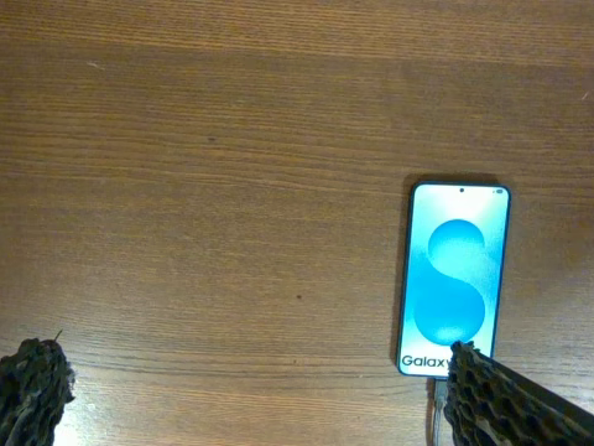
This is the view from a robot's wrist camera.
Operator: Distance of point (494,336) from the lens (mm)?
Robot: About 339 mm
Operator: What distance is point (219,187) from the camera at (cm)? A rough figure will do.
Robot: About 32 cm
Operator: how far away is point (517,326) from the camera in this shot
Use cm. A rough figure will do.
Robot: About 35 cm
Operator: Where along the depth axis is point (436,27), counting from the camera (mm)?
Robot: About 315 mm
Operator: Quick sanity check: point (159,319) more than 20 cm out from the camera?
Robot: Yes
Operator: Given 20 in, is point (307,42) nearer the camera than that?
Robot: Yes
